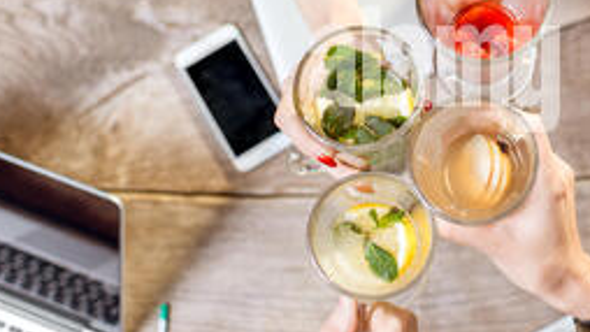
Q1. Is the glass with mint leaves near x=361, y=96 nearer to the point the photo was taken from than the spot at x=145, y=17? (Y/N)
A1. Y

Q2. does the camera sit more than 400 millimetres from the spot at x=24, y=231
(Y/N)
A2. Y

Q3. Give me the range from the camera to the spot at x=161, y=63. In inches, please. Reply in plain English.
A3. The distance from the camera to the spot at x=161, y=63 is 31.7 inches.

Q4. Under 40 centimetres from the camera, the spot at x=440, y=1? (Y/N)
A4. N

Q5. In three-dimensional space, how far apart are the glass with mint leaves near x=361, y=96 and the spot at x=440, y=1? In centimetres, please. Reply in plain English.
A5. The real-world distance between the glass with mint leaves near x=361, y=96 and the spot at x=440, y=1 is approximately 9.4 centimetres.

